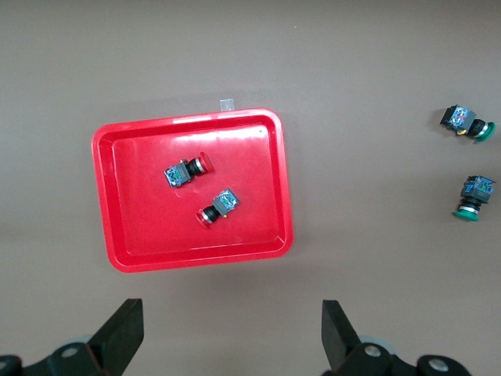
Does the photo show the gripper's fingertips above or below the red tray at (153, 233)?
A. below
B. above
A
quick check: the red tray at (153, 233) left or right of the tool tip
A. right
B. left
B
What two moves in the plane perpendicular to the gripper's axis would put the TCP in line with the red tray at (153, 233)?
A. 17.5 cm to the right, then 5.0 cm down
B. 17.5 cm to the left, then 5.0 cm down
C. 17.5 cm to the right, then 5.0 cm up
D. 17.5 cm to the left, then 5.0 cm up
B
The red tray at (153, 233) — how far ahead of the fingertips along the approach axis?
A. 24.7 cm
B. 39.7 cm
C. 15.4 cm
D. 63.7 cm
B
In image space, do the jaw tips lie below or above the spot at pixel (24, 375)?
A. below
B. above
B
